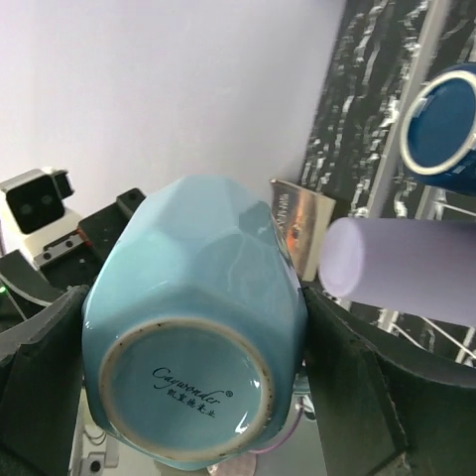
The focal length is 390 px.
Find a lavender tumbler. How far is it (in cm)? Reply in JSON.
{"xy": [447, 272], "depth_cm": 26.9}
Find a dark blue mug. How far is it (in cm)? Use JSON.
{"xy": [455, 143], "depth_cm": 25.0}
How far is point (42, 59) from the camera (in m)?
0.679
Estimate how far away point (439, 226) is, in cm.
28.8
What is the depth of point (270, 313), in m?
0.102
